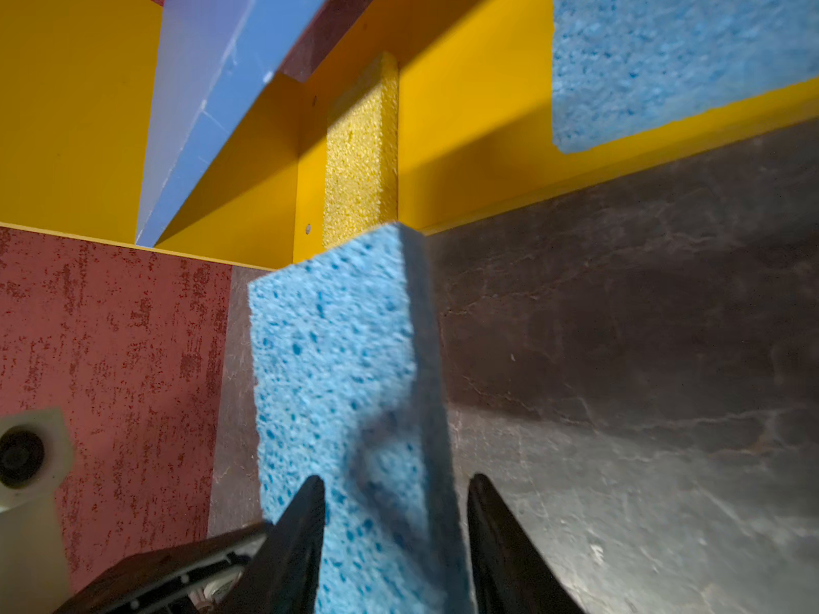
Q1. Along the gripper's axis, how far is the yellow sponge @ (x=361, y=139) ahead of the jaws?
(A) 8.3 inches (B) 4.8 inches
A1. A

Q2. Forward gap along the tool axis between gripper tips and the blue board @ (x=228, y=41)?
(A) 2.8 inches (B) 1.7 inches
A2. B

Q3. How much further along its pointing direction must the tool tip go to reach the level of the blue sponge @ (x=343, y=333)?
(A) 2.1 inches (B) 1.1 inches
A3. B

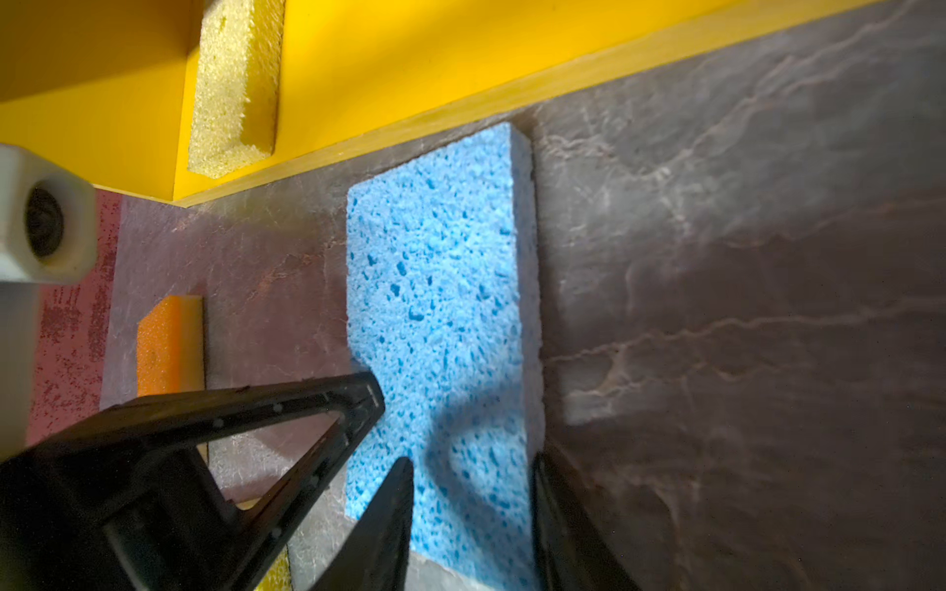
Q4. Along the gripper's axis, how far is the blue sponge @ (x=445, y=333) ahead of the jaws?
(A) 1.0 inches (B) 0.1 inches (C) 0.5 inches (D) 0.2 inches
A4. A

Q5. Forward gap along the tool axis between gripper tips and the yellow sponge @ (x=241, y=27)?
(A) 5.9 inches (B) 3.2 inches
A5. A

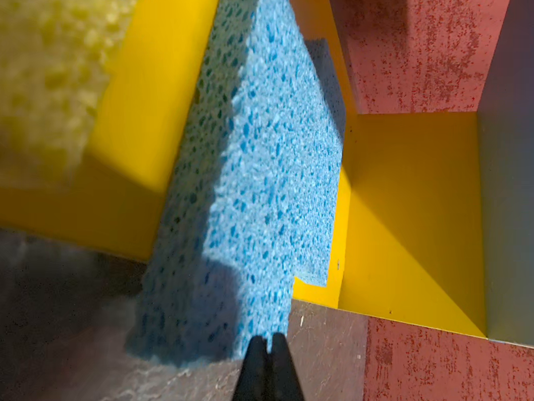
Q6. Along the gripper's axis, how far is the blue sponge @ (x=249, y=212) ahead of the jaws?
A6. 1.0 inches

